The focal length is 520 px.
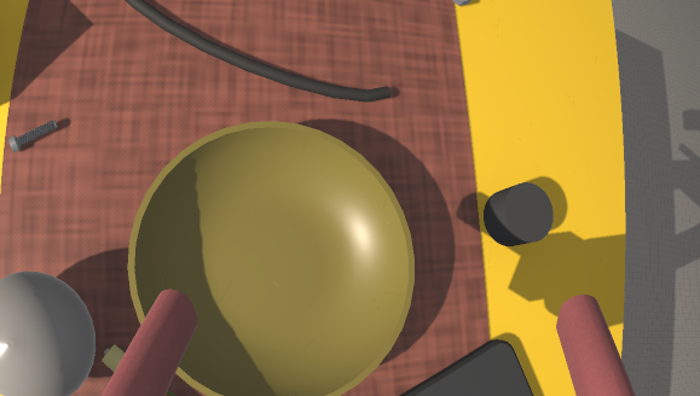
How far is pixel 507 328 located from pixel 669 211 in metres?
1.58

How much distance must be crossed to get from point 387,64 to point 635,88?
1628mm

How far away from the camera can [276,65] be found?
27.1cm

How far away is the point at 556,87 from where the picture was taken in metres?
0.33

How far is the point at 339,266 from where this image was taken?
0.26m

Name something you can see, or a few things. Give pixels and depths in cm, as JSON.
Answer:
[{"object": "cap", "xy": [519, 215], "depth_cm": 27.1}, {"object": "bowl", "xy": [276, 263], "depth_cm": 24.8}, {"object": "ball", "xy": [33, 338], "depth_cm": 16.5}, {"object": "bolt", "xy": [30, 135], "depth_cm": 22.2}]

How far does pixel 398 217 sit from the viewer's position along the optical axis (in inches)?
9.58

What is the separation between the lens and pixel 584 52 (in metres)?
0.34

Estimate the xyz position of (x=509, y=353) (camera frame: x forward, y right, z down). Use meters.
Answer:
(0.269, 0.087, 0.087)

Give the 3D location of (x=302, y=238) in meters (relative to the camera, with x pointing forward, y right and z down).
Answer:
(0.254, -0.023, 0.020)

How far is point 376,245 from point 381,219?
0.53 inches

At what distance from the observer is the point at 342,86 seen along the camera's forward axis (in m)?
0.28

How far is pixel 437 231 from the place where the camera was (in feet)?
0.92

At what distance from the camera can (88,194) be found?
231 mm
